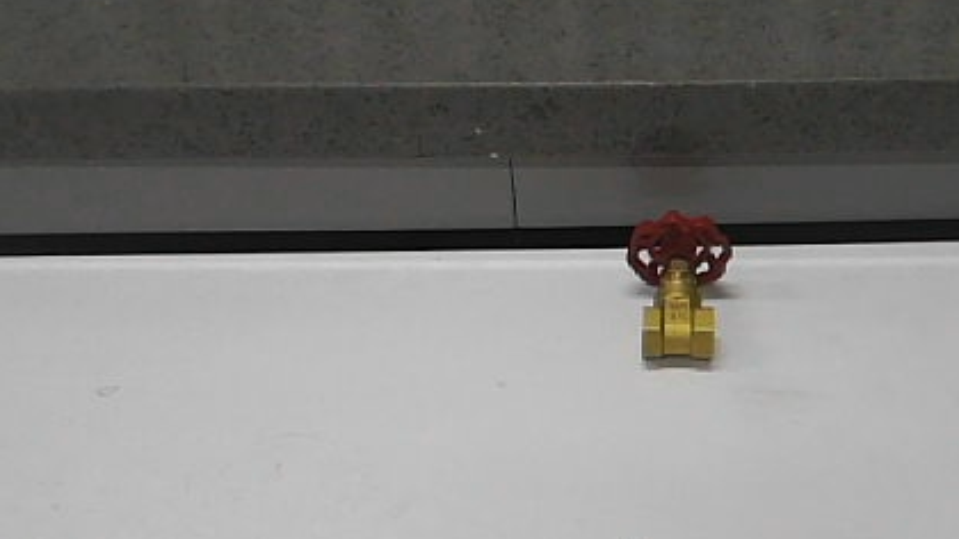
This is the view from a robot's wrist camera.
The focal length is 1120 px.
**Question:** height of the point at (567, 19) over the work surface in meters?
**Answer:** Its height is 0.123 m.

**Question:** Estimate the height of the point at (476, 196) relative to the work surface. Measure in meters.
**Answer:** Its height is 0.029 m.

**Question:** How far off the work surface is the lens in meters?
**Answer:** The camera is at 0.337 m.

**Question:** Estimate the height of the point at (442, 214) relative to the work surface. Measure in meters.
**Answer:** Its height is 0.018 m.

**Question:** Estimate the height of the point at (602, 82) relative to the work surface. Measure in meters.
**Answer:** It's 0.095 m up.

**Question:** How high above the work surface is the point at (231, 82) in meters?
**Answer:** It's 0.098 m up.

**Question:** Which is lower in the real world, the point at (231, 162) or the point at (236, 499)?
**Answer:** It's the point at (236, 499).

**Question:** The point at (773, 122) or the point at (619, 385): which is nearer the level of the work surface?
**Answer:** The point at (619, 385) is lower.

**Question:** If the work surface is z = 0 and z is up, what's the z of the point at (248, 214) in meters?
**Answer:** It's 0.020 m up.

